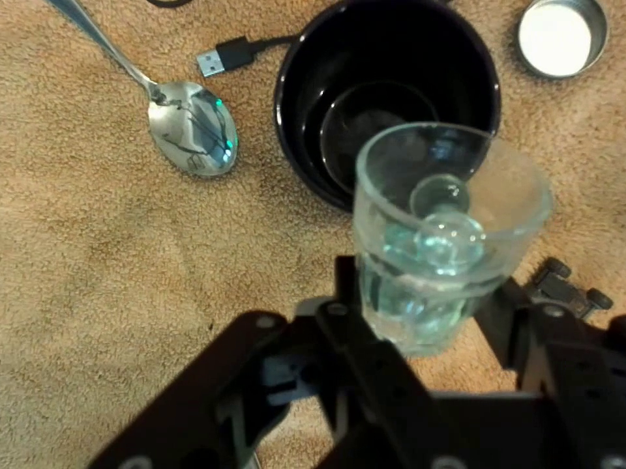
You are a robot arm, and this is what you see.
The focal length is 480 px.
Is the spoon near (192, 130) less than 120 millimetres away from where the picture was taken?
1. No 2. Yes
1
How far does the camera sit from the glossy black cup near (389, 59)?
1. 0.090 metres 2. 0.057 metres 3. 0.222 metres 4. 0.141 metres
3
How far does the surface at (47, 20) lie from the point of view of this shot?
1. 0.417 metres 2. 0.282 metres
2
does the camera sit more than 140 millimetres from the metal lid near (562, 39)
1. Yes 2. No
1
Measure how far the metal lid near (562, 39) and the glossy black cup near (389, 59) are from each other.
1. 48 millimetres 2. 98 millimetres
2
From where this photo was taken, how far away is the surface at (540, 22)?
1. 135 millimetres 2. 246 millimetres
2
